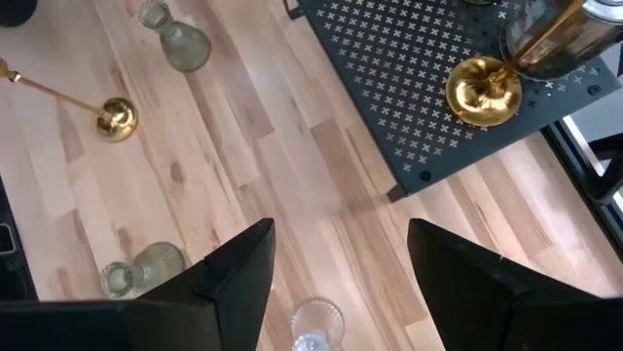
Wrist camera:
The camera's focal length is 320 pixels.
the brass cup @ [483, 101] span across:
0.06 metres.
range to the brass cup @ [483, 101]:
0.28 metres.
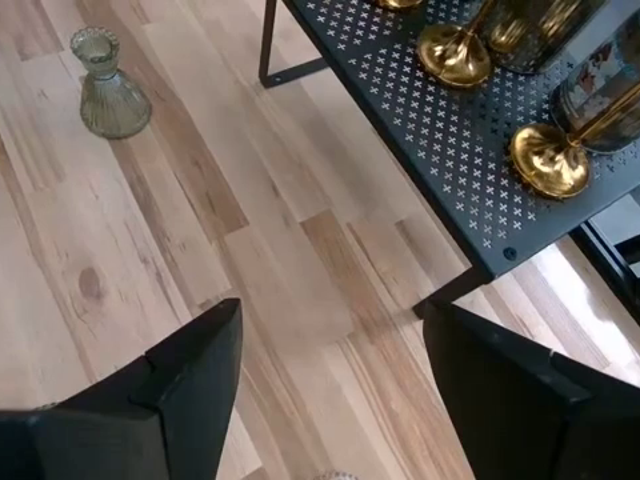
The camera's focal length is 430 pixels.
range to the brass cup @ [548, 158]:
0.33 metres.
